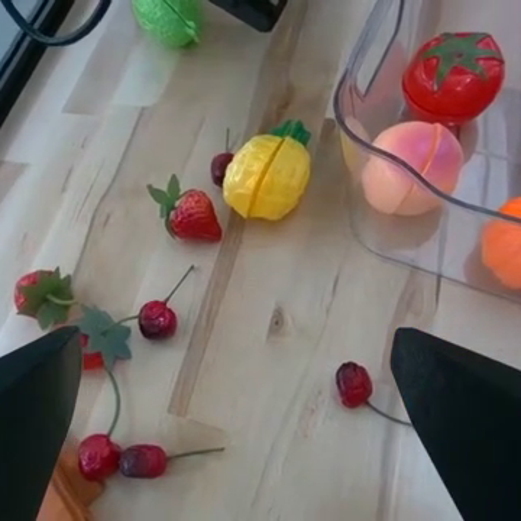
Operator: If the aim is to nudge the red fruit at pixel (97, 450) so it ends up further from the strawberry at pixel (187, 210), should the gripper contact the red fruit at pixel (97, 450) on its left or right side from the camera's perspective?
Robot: Right.
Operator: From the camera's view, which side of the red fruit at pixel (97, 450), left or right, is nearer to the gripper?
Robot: Right.
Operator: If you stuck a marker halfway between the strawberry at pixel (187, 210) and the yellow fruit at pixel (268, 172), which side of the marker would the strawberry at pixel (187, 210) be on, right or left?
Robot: Left.
